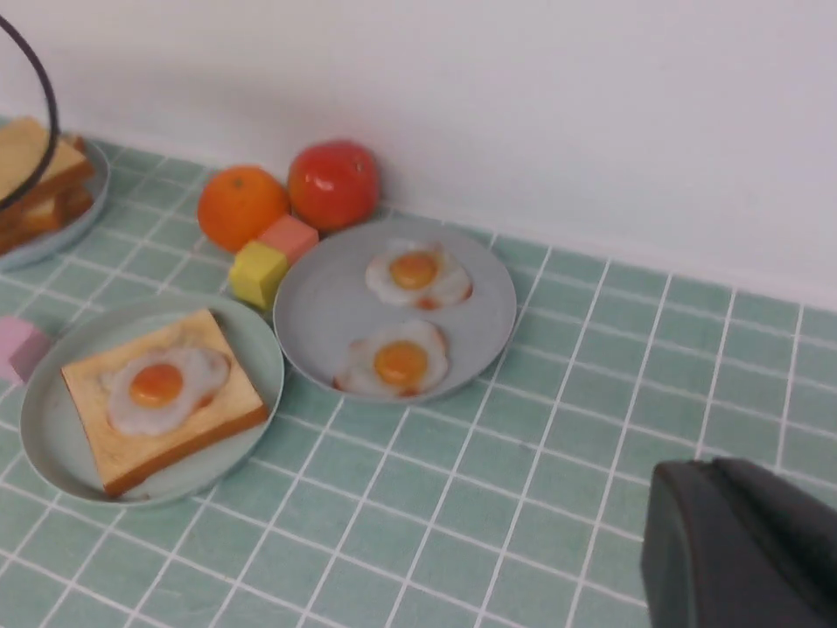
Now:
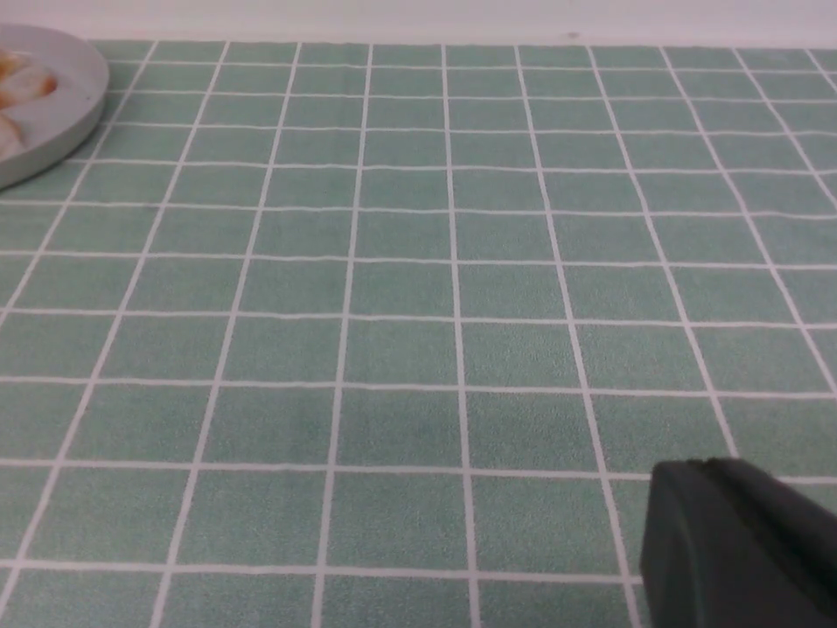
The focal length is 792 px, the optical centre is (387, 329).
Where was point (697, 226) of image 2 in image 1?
out of view
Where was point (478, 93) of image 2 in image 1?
[823, 378]
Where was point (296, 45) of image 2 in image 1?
[666, 278]
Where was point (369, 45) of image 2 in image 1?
[732, 292]
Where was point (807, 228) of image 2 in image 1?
out of view
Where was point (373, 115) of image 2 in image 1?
[721, 383]
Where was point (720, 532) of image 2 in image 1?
on the gripper
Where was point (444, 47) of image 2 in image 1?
[803, 309]
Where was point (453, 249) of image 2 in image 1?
hidden
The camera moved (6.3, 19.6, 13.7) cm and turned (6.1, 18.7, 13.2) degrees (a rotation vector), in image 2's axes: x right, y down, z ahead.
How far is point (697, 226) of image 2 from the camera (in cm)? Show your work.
In image 1: out of view, so can't triangulate
Depth by eye ~ 39.2 cm
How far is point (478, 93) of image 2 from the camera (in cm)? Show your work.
In image 1: (823, 378)
Lens distortion: small
Without the rotation = (823, 378) rotated by (-6.1, -18.7, -13.2) degrees = (541, 390)
Parallax in y = 390 - 93 = 297 px
Pixels from centre = 390 - 329 = 61 px
Depth = (focal length * move down - pixels from centre * move ahead) / parallax = (792 * 19.6 - 61 * 13.7) / 297 = (15523.2 - 835.7) / 297 = 14687.5 / 297 = 49.5 cm
